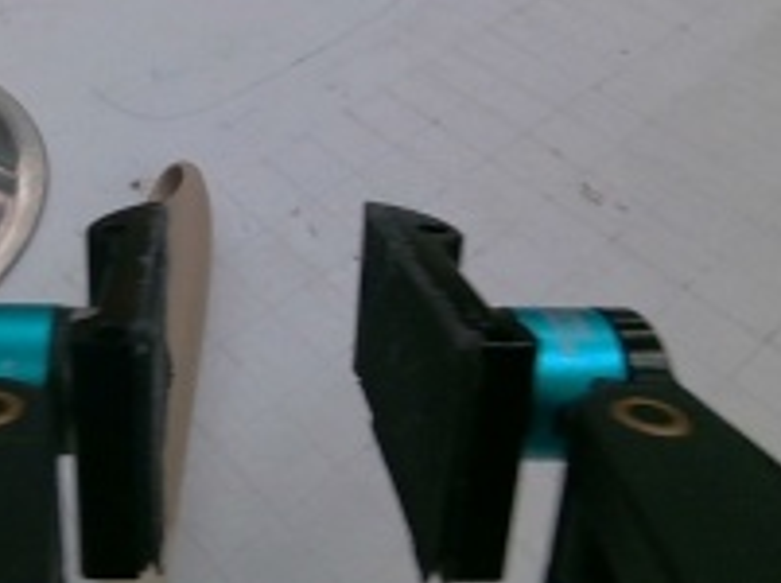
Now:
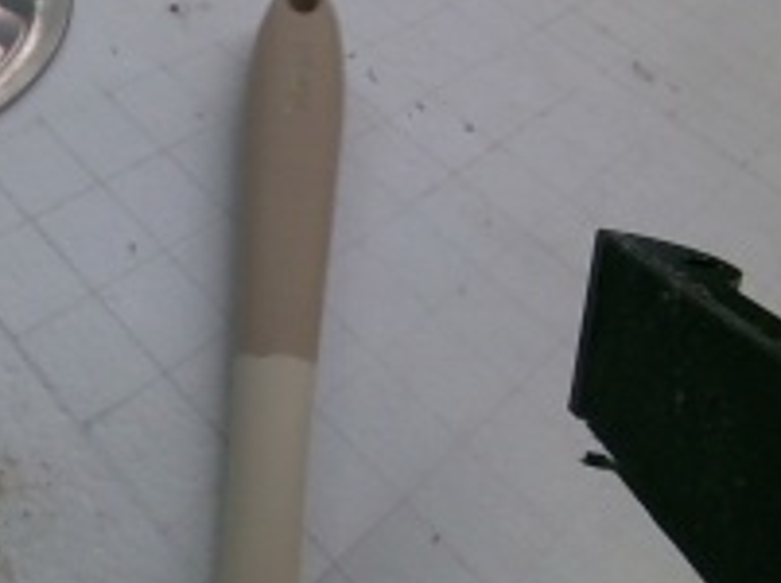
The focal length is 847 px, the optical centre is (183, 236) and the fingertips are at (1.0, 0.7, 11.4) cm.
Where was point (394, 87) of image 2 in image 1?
[332, 240]
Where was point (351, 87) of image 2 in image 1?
[287, 247]
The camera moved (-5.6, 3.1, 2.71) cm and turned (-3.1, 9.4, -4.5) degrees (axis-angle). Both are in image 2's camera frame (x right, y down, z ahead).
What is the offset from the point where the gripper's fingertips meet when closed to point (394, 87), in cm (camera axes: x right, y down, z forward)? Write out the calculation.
Same point in image 1: (332, 240)
Lens distortion: small
Without the rotation = (332, 240) rotated by (3.1, -9.4, 4.5) degrees = (193, 200)
Shift in x = 193 − 394 = -201 px
Pixels from centre = 193 − 183 = 10 px
Depth = (focal length × move right − pixels from centre × move ahead) / shift = (847 × (-5.6) − 10 × 2.71) / (-201) = (-4743.2 − 27.1) / (-201) = -4770.3 / (-201) = 23.7 cm
Right of the camera = (x − centre x) × depth / focal length = (394 − 183) × 23.7 / 847 = 5.9 cm
Down from the camera = (y − centre y) × depth / focal length = (87 − 236) × 23.7 / 847 = -4.2 cm
Offset = (right, down, depth) − fingertips = (5.9, -4.2, 23.7) − (1.0, 0.7, 11.4) = (4.9, -4.9, 12.3) cm
If I closed now, would that point be between the fingertips? no
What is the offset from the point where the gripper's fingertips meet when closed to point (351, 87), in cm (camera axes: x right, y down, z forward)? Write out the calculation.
Same point in image 1: (287, 247)
Lens distortion: small
Without the rotation = (287, 247) rotated by (3.1, -9.4, 4.5) degrees = (148, 204)
Shift in x = 148 − 351 = -203 px
Pixels from centre = 148 − 183 = -35 px
Depth = (focal length × move right − pixels from centre × move ahead) / shift = (847 × (-5.6) − (-35) × 2.71) / (-203) = (-4743.2 − (-94.85)) / (-203) = -4648.35 / (-203) = 22.9 cm
Right of the camera = (x − centre x) × depth / focal length = (351 − 183) × 22.9 / 847 = 4.5 cm
Down from the camera = (y − centre y) × depth / focal length = (87 − 236) × 22.9 / 847 = -4.0 cm
Offset = (right, down, depth) − fingertips = (4.5, -4.0, 22.9) − (1.0, 0.7, 11.4) = (3.5, -4.7, 11.5) cm
If I closed now, would that point be between the fingertips? no
